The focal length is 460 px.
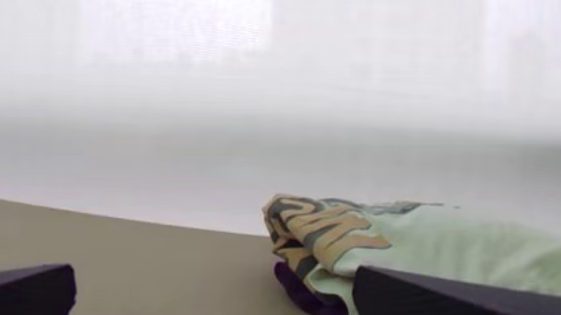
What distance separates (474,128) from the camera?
2.015 ft

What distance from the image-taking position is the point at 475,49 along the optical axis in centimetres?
59.4

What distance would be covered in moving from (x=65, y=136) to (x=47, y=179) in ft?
0.253

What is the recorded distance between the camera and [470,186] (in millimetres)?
629

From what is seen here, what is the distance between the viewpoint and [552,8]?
57.6 centimetres

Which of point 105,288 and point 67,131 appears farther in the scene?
point 67,131

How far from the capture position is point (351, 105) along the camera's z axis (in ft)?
2.018

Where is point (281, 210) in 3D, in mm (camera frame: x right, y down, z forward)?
(2, 50, 436)

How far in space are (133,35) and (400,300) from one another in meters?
0.598

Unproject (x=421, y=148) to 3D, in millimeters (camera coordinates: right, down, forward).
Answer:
(197, -12, 622)

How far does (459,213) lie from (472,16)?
1.043ft

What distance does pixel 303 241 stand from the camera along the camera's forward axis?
1.280 feet

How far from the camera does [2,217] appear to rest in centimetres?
52.6

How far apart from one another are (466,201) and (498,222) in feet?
0.878

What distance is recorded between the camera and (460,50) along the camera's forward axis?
23.45 inches

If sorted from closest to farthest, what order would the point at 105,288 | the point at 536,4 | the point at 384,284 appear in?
the point at 384,284, the point at 105,288, the point at 536,4

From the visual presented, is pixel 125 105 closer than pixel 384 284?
No

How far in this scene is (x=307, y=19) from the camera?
0.596 m

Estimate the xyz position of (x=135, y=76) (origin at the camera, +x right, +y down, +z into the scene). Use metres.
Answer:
(-0.201, -0.115, 0.617)

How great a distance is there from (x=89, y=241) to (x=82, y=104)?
0.230 metres

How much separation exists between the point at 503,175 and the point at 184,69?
0.482 metres

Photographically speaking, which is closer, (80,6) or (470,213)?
(470,213)

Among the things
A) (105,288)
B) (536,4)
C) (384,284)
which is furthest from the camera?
(536,4)
